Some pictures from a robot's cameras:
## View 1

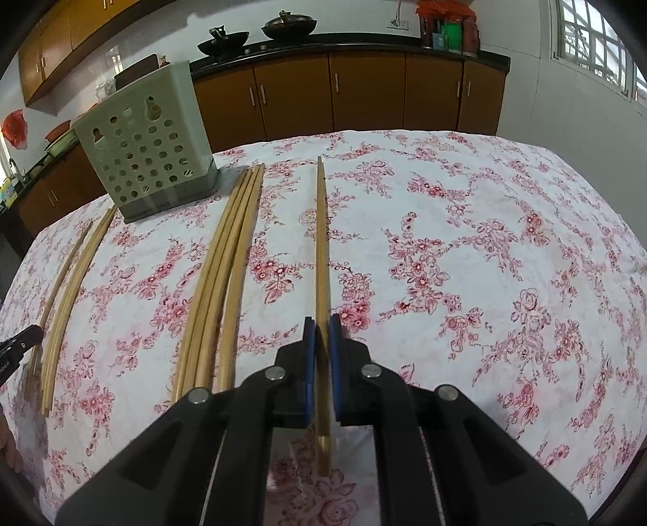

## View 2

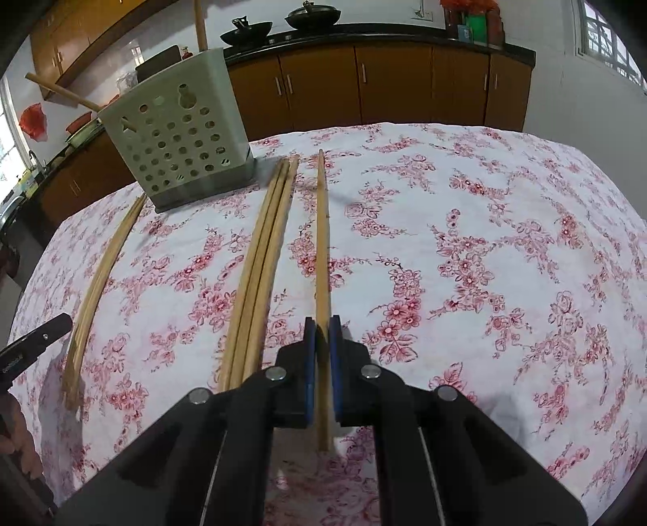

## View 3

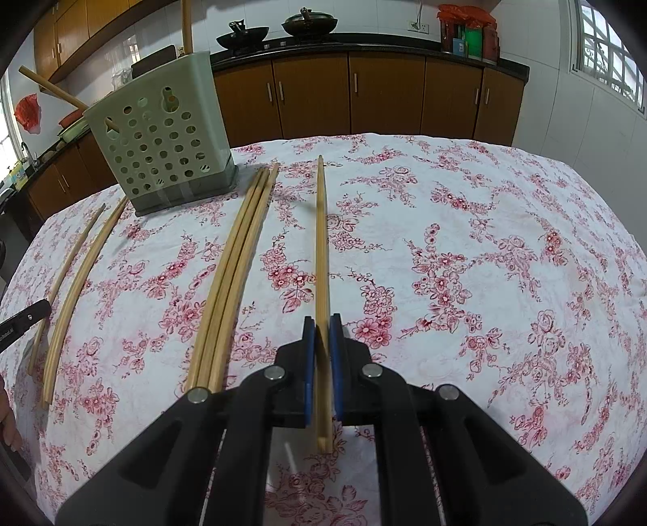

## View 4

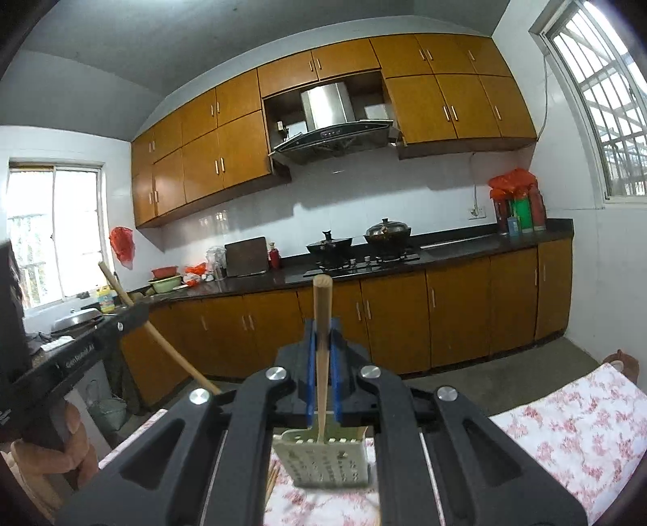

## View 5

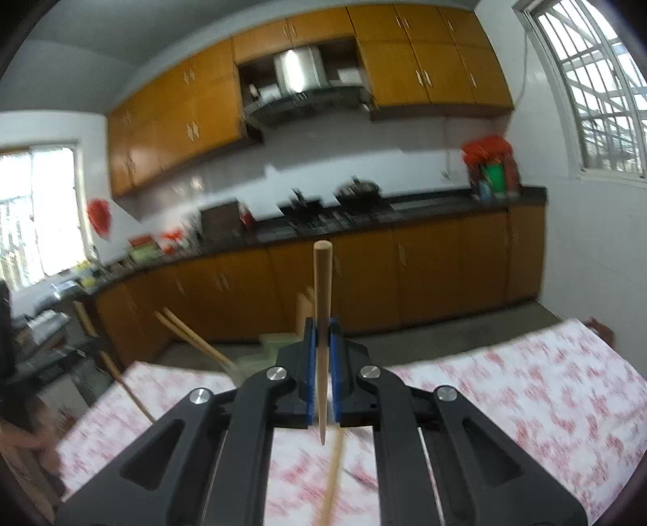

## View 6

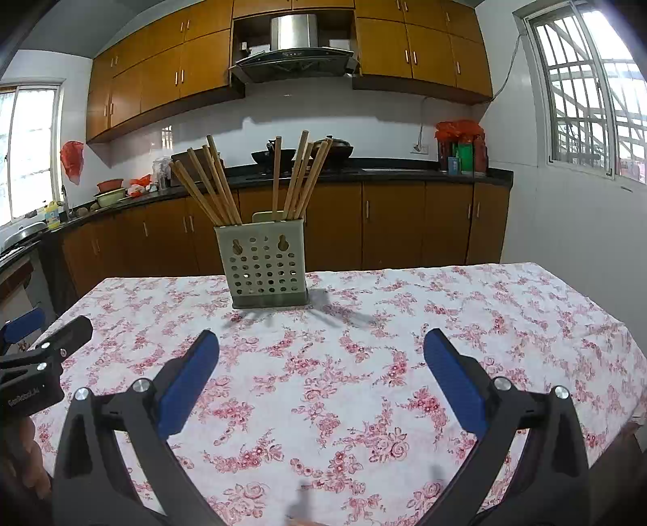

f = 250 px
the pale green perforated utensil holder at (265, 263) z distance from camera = 14.7 inches
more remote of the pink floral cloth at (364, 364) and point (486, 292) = point (486, 292)
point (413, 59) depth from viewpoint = 49.1 inches
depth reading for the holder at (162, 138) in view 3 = 6.8 inches
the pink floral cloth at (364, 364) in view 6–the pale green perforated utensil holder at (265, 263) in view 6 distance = 8.2 inches
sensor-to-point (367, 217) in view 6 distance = 59.9 inches
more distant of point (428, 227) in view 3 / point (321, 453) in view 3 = point (428, 227) in view 3
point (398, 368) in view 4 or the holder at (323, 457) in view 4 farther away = point (398, 368) in view 4
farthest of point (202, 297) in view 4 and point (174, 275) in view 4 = point (174, 275) in view 4
